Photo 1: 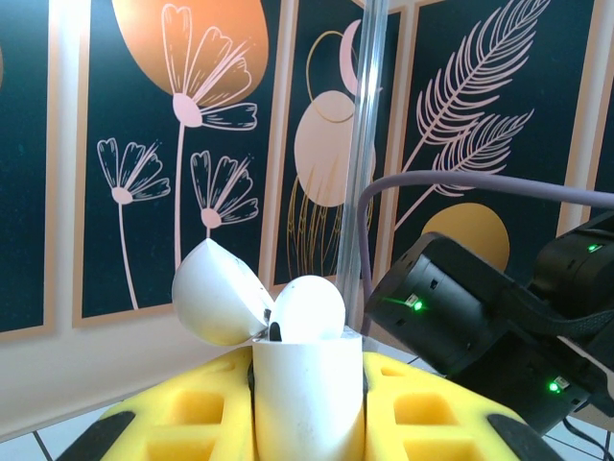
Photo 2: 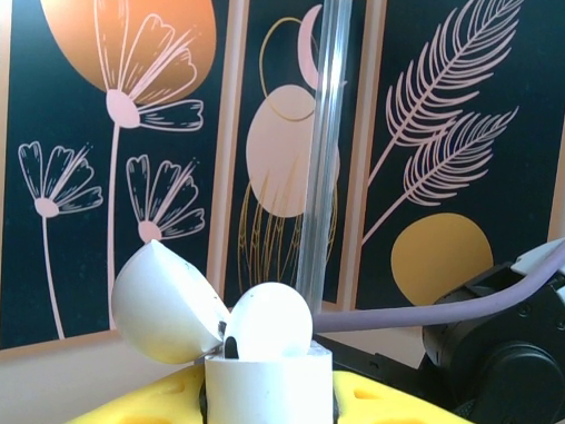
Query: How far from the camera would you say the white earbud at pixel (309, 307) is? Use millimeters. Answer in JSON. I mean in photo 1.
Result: {"value_mm": 78}
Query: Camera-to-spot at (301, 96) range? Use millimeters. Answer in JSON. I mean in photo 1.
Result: {"value_mm": 742}
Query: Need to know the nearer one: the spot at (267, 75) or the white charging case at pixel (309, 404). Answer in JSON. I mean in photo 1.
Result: {"value": "white charging case at pixel (309, 404)"}
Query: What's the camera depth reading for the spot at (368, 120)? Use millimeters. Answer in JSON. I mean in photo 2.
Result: {"value_mm": 864}
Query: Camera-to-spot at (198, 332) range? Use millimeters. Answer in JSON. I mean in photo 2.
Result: {"value_mm": 81}
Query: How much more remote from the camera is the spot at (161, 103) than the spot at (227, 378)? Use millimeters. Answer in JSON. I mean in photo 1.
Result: {"value_mm": 467}
